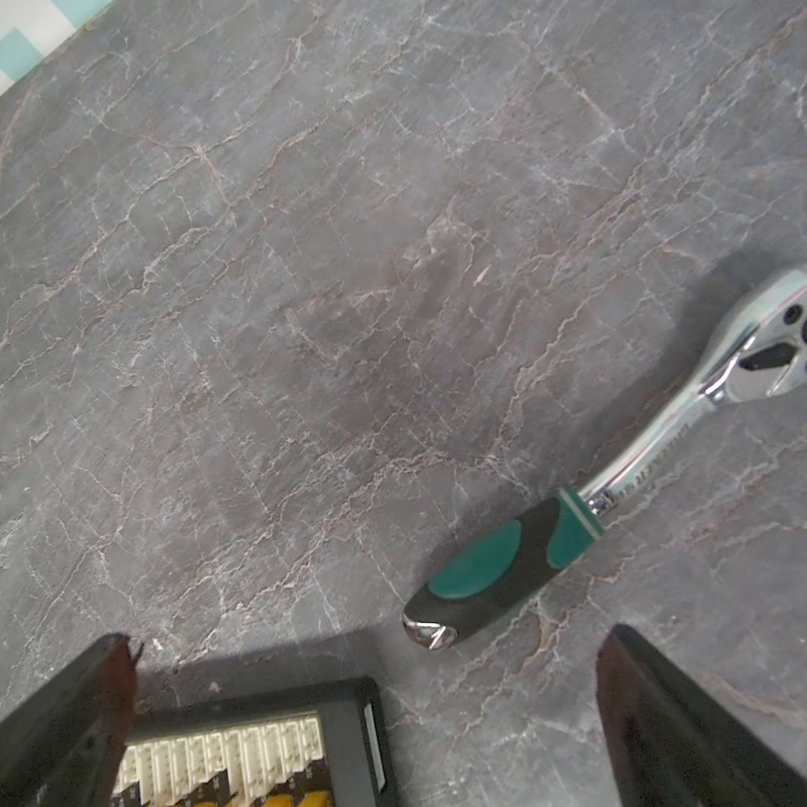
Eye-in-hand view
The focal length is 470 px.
Is the ratchet at pixel column 634, row 462 still farther away than 3 centimeters along the line the tool tip is pointing?
yep
What move in the plane at right angles to the fingers makes the tool tip face the black board at pixel column 251, row 767 head-on? Round it.
3 centimeters left, 7 centimeters down
How far does the hand need to go straight ahead to be even with the black board at pixel column 251, row 767? Round it.
around 2 centimeters
